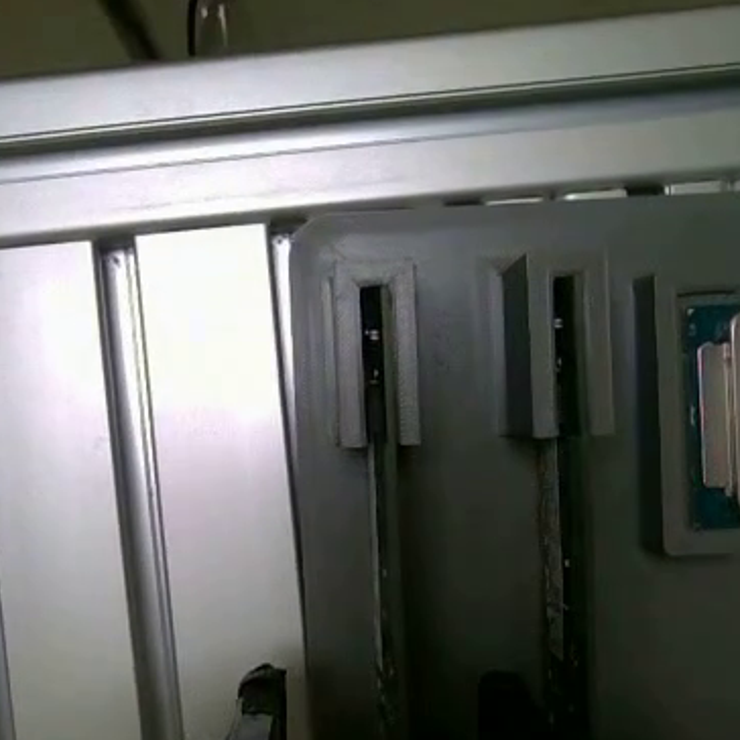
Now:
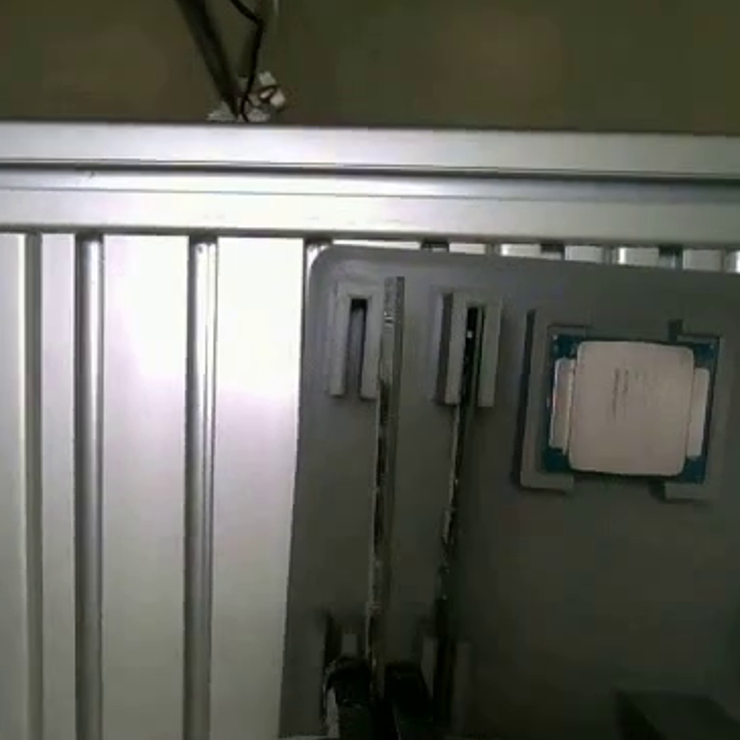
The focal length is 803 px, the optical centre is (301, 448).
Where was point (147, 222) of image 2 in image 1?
[25, 227]
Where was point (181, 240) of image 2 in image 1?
[82, 247]
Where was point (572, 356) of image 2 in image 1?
[721, 339]
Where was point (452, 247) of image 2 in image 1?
[491, 205]
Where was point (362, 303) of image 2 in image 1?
[377, 294]
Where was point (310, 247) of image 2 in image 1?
[276, 234]
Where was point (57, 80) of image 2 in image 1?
out of view
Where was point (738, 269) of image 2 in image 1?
out of view
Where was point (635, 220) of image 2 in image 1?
out of view
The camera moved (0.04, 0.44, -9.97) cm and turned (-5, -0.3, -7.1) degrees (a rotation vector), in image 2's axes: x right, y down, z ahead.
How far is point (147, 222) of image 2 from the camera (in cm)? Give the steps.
Same point in image 1: (25, 227)
Lens distortion: small
Without the rotation = (25, 227) rotated by (5, 0.3, 7.1) degrees = (56, 117)
Shift in y = 117 - 222 = -105 px
Pixels from centre = 117 - 448 = -331 px
Depth = (focal length * move down - pixels from centre * move ahead) / shift = (803 * 0.44 - (-331) * (-9.97)) / (-105) = (353.32 - 3300.07) / (-105) = -2946.75 / (-105) = 28.1 cm
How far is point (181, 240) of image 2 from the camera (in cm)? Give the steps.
Same point in image 1: (82, 247)
Lens distortion: small
Without the rotation = (82, 247) rotated by (5, 0.3, 7.1) degrees = (112, 145)
Shift in y = 145 - 240 = -95 px
Pixels from centre = 145 - 448 = -303 px
Depth = (focal length * move down - pixels from centre * move ahead) / shift = (803 * 0.44 - (-303) * (-9.97)) / (-95) = (353.32 - 3020.91) / (-95) = -2667.59 / (-95) = 28.1 cm
